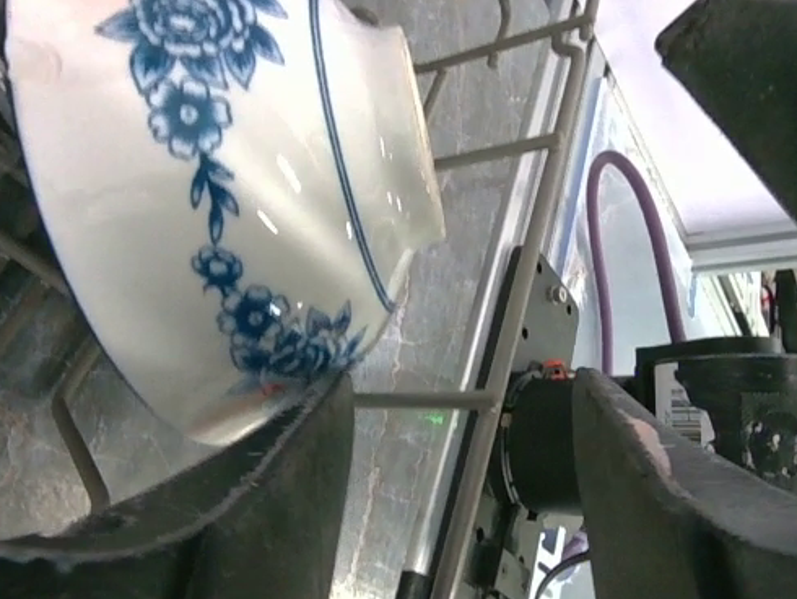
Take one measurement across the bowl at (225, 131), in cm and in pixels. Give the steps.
Physical span ≈ 7.0 cm
Opposite edges: (36, 198), (420, 102)
Apparent span = √((420 - 36)² + (198 - 102)²) = 396 px
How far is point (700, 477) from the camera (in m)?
0.09
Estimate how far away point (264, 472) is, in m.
0.09
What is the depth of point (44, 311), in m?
0.17
